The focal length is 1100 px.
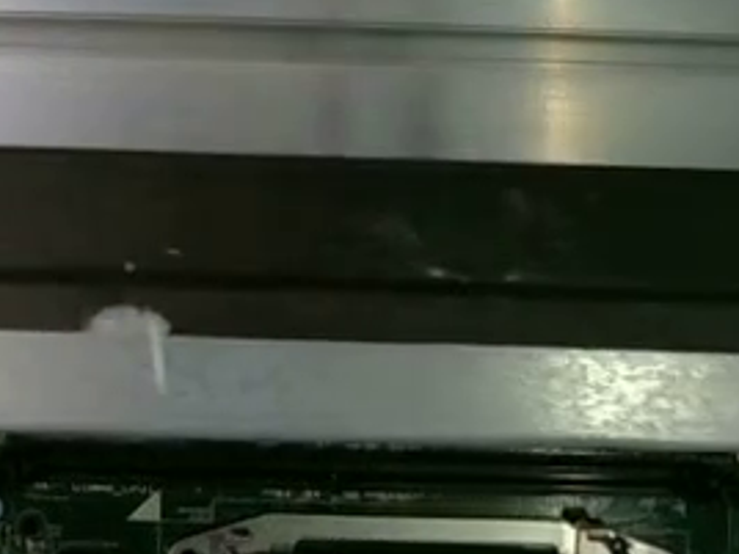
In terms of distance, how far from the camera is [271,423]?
0.235ft

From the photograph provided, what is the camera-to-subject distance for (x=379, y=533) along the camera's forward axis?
0.740 feet

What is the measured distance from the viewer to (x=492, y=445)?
7.5 cm

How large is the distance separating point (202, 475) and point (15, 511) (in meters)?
0.038

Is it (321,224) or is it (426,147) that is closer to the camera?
(321,224)

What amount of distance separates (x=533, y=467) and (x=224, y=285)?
0.558 feet

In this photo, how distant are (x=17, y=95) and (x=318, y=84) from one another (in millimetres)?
69

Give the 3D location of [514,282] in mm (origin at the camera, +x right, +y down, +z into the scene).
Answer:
(9, 0, 73)

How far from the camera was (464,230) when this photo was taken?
0.072 meters

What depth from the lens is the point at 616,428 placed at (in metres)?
0.076

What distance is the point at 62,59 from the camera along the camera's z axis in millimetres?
239

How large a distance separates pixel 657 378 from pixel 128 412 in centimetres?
3.4

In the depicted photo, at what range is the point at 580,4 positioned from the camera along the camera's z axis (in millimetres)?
262

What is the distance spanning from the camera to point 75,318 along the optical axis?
0.226 feet

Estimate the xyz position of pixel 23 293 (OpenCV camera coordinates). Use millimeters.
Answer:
(-22, 1, 68)

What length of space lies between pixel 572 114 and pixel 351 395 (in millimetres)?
200

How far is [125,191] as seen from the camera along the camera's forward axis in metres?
0.068

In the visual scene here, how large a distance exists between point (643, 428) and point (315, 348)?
22 millimetres

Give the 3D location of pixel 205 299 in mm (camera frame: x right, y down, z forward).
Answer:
(-11, 1, 70)

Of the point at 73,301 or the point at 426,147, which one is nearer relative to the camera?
the point at 73,301
